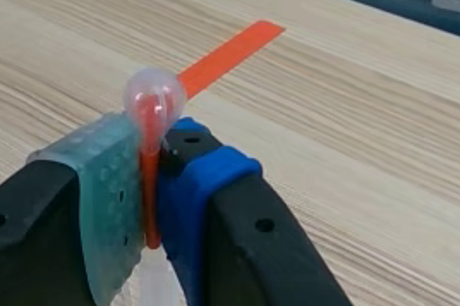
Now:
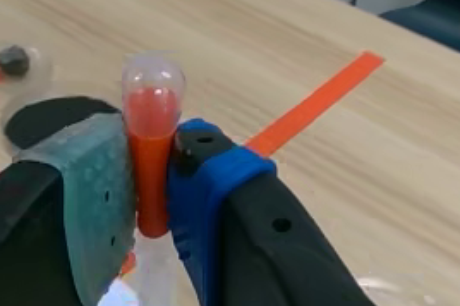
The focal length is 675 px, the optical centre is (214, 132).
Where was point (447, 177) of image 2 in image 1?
[357, 188]
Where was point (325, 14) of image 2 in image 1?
out of view
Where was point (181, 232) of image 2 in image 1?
on the gripper
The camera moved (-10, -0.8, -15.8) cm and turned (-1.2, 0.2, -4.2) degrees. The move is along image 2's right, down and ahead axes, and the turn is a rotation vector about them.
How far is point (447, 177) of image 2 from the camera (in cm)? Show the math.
In image 1: (357, 188)
Lens distortion: small
With the camera's turn undone = (357, 188) rotated by (1.2, -0.2, 4.2) degrees = (350, 184)
Parallax in x = 350 − 447 = -97 px
Pixels from centre = 350 − 214 = 136 px
Depth = (focal length × move right − pixels from centre × move ahead) / parallax = (675 × (-10) − 136 × (-15.8)) / (-97) = (-6750 − (-2148.8)) / (-97) = -4601.2 / (-97) = 47.4 cm
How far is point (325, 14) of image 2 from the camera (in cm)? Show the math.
In image 1: out of view, so can't triangulate
Estimated depth ≈ 63.5 cm
